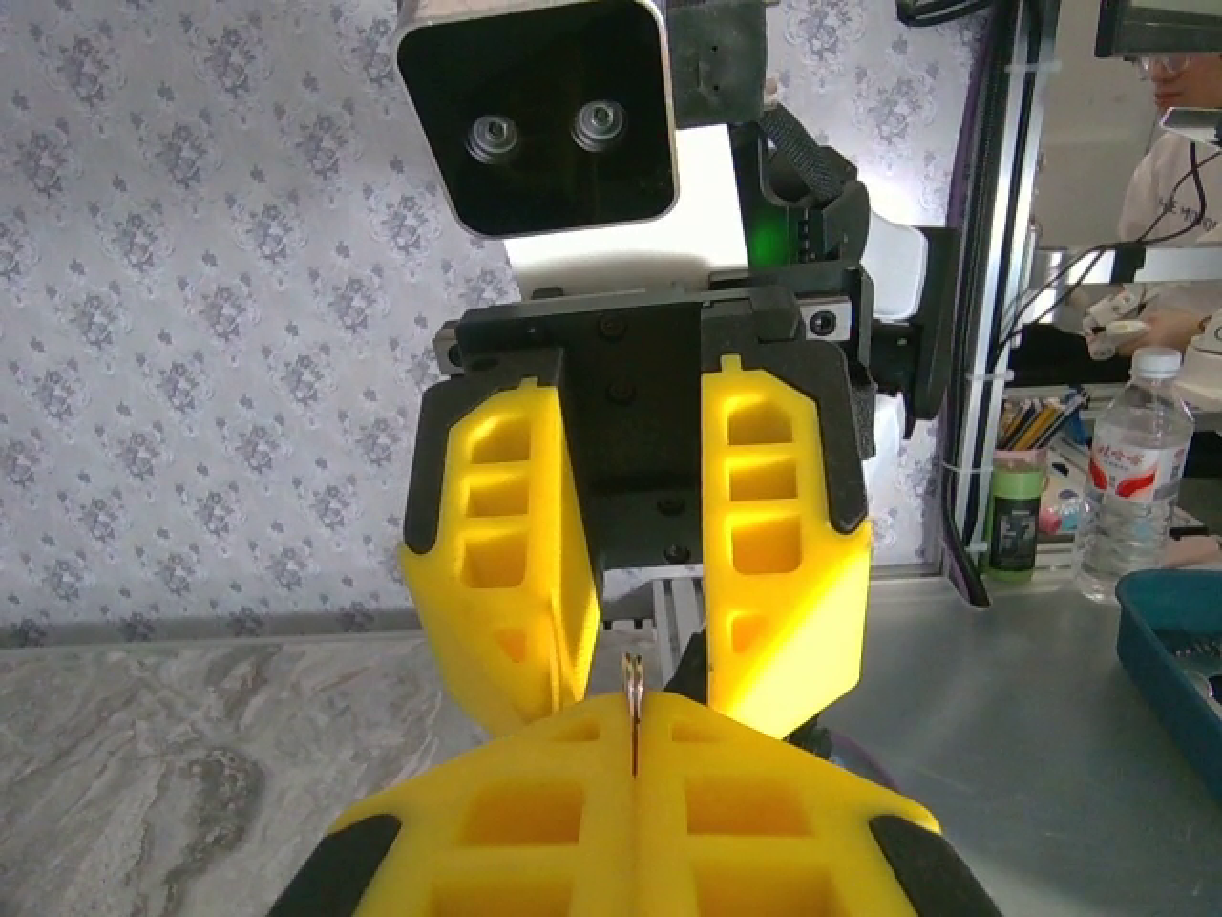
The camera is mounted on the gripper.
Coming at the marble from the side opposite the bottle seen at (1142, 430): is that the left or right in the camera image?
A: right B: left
B: left

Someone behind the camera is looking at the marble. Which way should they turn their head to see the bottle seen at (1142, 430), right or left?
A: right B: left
A: right

